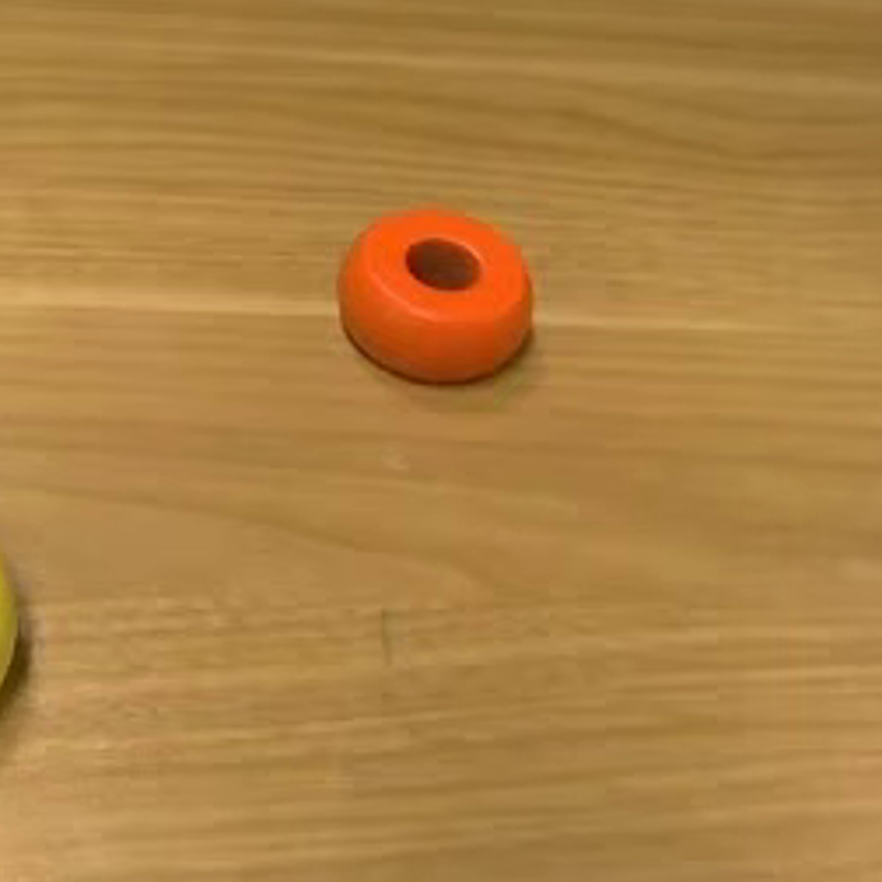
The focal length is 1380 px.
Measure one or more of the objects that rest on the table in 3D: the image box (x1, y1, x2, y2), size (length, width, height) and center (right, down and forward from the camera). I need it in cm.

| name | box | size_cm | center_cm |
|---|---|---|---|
| orange ring | [340, 210, 532, 382] | [4.0, 3.8, 2.0] | [-0.2, -2.8, 30.5] |

